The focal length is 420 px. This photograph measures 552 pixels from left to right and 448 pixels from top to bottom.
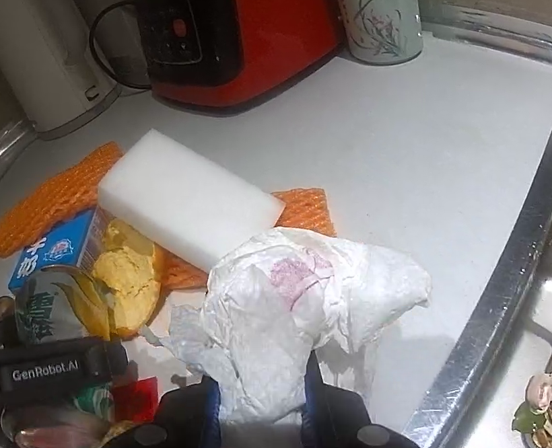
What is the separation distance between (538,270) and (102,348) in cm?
42.7

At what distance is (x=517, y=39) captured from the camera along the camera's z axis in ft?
1.20

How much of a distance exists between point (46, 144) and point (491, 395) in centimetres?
63.5

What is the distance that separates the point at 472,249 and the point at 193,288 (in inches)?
6.90

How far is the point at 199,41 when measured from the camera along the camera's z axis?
367mm

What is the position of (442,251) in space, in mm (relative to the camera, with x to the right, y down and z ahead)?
(101, 15, 237)

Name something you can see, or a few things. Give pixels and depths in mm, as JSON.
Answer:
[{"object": "crumpled white tissue", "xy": [301, 309], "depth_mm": 129}, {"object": "red blender", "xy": [234, 13], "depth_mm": 348}]

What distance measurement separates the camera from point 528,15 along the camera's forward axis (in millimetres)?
343

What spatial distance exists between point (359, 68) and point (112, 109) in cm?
33.7

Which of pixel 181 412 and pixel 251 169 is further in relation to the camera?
pixel 251 169

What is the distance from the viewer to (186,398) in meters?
0.09

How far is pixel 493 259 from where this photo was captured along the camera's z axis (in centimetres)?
22.2

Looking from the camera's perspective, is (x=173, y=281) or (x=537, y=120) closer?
(x=173, y=281)

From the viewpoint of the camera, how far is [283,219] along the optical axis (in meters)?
0.26

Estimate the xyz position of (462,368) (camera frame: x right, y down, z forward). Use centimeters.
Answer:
(9.4, 7.1, 18.4)

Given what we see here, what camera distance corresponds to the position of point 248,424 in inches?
4.33

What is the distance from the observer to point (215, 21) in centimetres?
35.0

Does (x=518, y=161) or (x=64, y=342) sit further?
(x=518, y=161)
